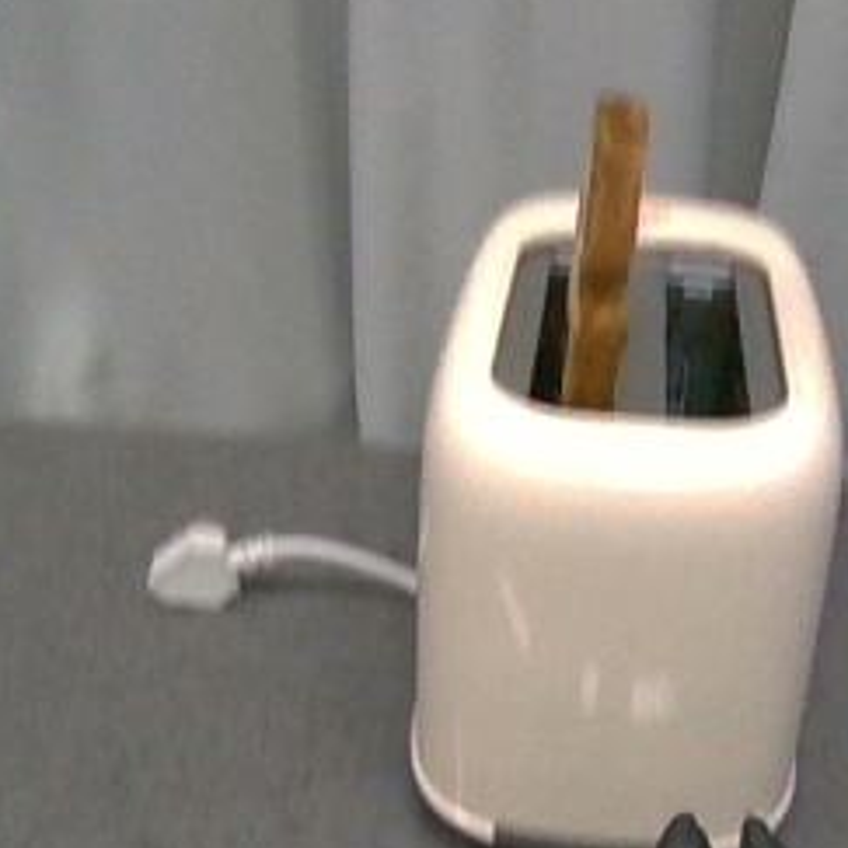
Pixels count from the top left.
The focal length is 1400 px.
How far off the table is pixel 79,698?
0.0 cm
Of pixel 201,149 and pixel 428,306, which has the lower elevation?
pixel 428,306
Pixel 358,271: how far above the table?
9.6 cm
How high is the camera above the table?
34.4 cm
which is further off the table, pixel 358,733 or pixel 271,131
pixel 271,131
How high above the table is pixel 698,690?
8.6 cm
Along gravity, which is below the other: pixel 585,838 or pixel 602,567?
pixel 585,838
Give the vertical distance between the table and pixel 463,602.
10.7 cm
